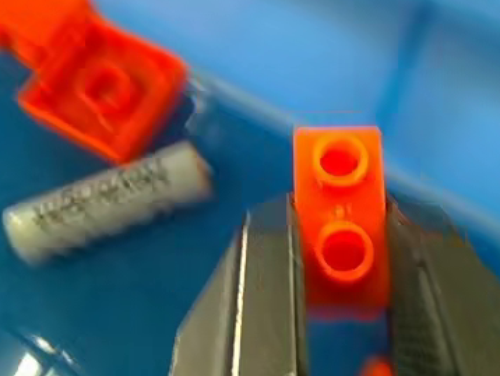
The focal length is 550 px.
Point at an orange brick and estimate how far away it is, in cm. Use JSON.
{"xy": [341, 214], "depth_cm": 9.0}
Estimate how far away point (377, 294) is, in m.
0.088
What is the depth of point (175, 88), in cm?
15.0
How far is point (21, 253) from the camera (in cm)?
13.7
